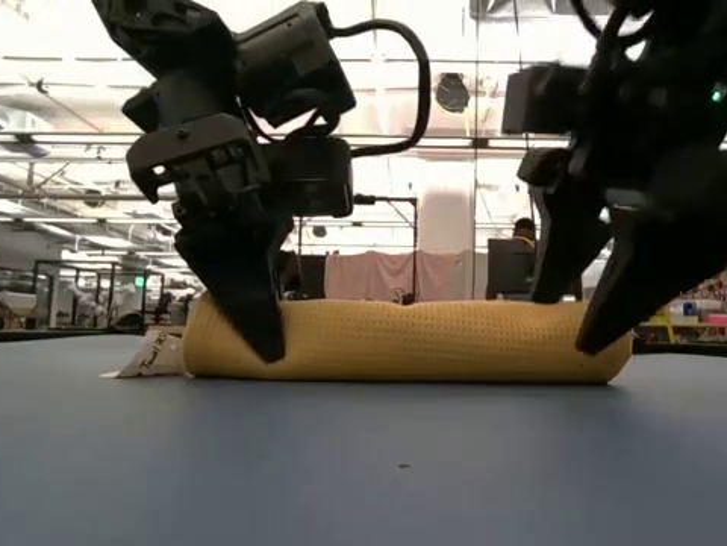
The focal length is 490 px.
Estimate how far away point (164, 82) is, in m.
0.323
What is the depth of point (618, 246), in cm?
23.1
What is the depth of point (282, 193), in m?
0.312
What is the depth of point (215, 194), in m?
0.263
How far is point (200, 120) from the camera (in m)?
0.224
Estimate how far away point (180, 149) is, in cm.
21.7
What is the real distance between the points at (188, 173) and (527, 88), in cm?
16.5
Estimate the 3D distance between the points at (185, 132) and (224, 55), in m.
0.150
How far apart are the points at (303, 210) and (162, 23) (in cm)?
14.6
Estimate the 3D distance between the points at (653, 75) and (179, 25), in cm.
27.6
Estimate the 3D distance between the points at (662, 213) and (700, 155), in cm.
3.5
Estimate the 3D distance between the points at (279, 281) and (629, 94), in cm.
21.6
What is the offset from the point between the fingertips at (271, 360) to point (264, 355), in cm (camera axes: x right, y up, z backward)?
-0.2, 0.4, 0.8
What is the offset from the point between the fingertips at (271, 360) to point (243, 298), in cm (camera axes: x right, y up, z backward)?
-1.4, 3.5, 0.5
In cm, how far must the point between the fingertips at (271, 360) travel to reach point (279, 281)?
5.8
